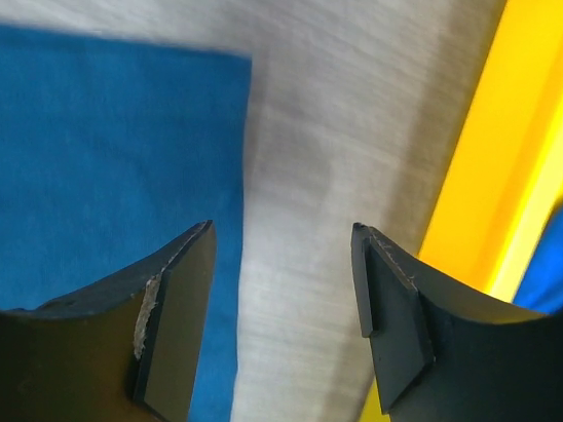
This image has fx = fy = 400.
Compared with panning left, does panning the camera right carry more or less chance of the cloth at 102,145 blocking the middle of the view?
less
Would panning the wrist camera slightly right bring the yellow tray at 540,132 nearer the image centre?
yes
